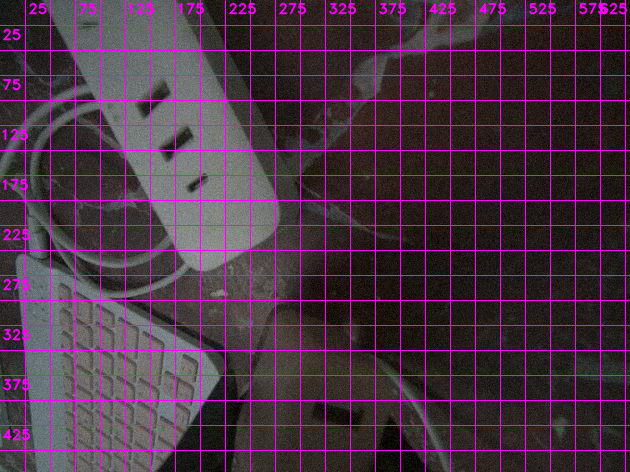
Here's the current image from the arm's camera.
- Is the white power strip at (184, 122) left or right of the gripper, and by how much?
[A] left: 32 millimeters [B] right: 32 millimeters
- A
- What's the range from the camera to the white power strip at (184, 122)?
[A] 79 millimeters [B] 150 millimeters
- A
